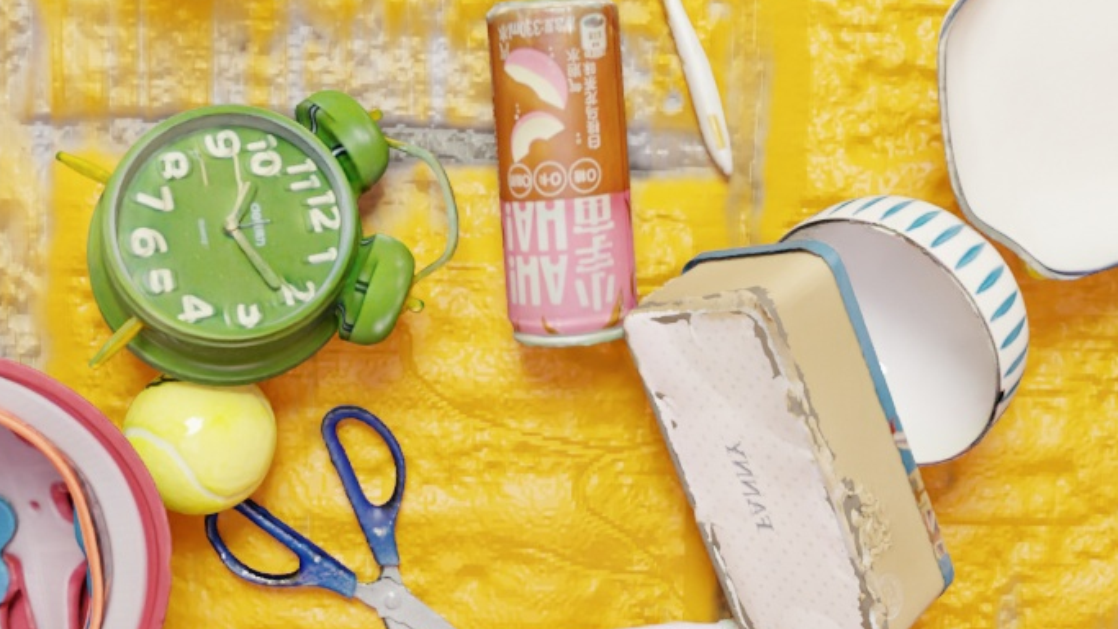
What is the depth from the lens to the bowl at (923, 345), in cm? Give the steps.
Edges: (838, 203), (979, 442)
Actual size parallel to the image plane ≈ 11.9 cm
Size in pixels = √((979 − 838)² + (442 − 203)²) = 277 px
Focal length ≈ 1500 px
Distance = focal length × actual size ÷ size in pixels = 1500 × 11.9 ÷ 277 = 64.4 cm
